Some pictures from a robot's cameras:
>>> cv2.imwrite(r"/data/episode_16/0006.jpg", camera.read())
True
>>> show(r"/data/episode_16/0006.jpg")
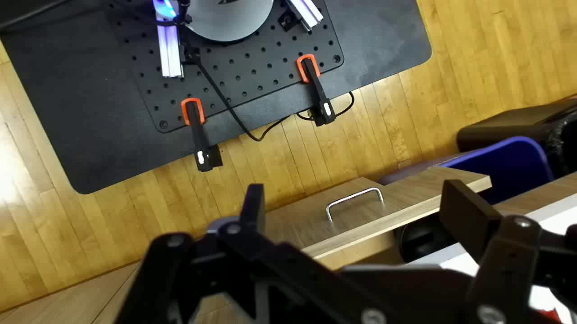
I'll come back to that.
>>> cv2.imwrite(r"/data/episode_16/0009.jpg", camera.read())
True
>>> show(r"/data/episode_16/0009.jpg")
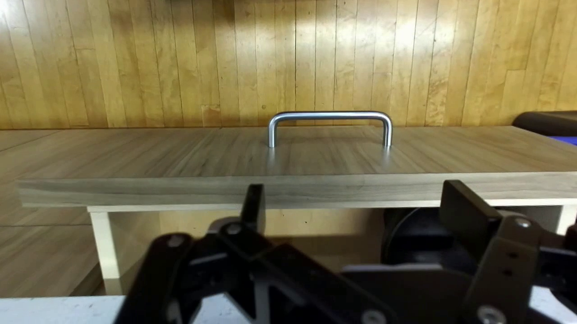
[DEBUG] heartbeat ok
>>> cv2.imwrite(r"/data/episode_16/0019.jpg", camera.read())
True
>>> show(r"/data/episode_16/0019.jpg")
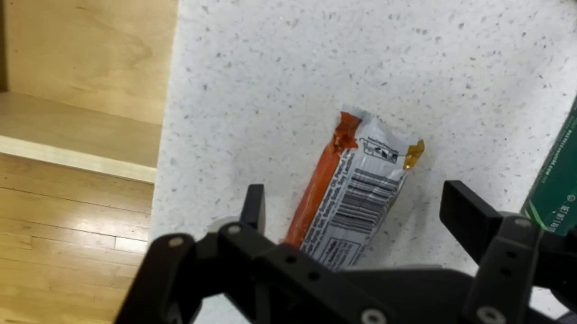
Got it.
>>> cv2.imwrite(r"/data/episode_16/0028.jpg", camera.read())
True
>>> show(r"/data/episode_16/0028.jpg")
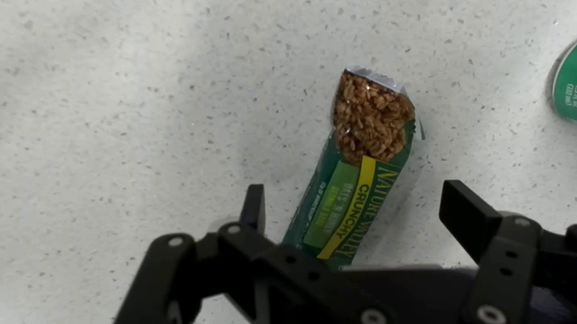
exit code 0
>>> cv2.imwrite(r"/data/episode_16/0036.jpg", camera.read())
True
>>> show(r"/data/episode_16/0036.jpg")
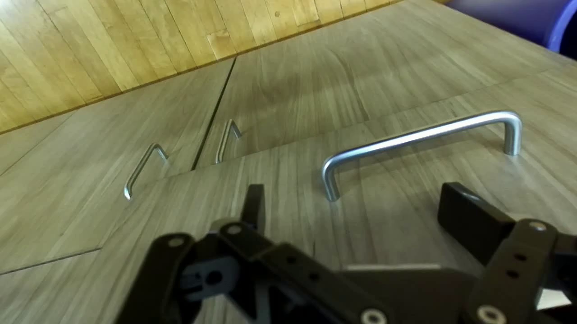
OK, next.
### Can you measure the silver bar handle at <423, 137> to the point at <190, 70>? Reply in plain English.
The silver bar handle at <423, 137> and the point at <190, 70> are 80.3 cm apart.

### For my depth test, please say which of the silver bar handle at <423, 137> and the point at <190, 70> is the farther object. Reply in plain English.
Depth comparison of the silver bar handle at <423, 137> and the point at <190, 70>: the farther is the point at <190, 70>.

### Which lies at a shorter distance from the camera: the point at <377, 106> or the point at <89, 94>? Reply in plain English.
From the camera's viewpoint, the closer of the point at <377, 106> and the point at <89, 94> is the point at <377, 106>.

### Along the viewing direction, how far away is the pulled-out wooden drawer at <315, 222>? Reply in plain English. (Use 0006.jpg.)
The distance from the camera to the pulled-out wooden drawer at <315, 222> is 62.2 cm.

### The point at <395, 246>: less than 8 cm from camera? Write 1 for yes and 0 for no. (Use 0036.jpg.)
0

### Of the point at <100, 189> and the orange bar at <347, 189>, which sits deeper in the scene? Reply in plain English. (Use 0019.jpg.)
Of the point at <100, 189> and the orange bar at <347, 189>, the one farther from the camera is the point at <100, 189>.

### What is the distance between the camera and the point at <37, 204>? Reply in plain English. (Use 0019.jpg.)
The distance between the lens and the point at <37, 204> is 111.5 cm.

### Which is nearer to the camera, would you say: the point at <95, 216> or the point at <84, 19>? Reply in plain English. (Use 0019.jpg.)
Of the point at <95, 216> and the point at <84, 19>, the lower depth value goes to the point at <84, 19>.

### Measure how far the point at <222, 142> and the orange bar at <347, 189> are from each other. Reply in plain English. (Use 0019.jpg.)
A straight line from the point at <222, 142> to the orange bar at <347, 189> would be 6.7 cm long.

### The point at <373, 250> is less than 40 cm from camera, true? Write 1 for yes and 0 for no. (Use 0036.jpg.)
1

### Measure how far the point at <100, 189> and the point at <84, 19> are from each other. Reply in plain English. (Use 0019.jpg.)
The segment joining the point at <100, 189> and the point at <84, 19> has a length of 97.5 cm.

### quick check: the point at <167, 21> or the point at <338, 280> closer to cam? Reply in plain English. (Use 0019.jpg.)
In the depth comparison of the point at <167, 21> and the point at <338, 280>, the closer one is the point at <338, 280>.

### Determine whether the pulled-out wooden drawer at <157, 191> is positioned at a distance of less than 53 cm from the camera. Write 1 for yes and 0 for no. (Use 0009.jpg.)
1

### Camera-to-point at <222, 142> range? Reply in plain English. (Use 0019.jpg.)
The point at <222, 142> appears at a camera distance of 16.9 cm.

